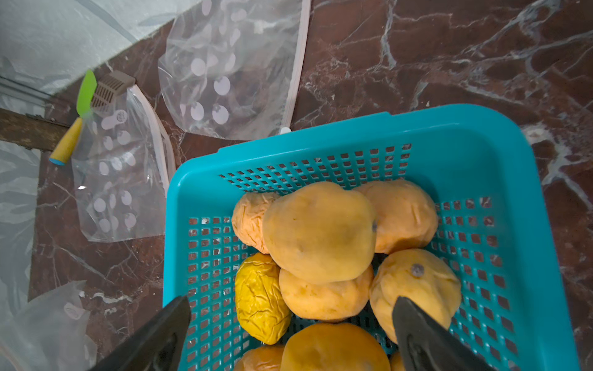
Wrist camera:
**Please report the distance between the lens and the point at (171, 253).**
0.195 meters

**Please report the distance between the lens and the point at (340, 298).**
0.180 meters

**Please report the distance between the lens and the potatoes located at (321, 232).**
0.139 meters

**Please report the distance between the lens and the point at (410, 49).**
0.232 meters

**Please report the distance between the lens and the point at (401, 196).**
0.172 meters

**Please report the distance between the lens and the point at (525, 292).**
0.102 meters

